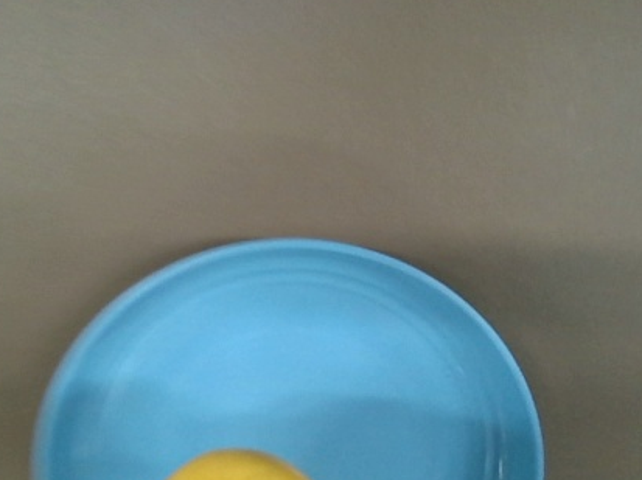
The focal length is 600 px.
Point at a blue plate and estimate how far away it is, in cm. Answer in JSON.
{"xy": [327, 356], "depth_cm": 24.1}
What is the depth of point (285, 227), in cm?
23.6
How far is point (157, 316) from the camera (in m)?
0.229
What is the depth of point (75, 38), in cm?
22.0
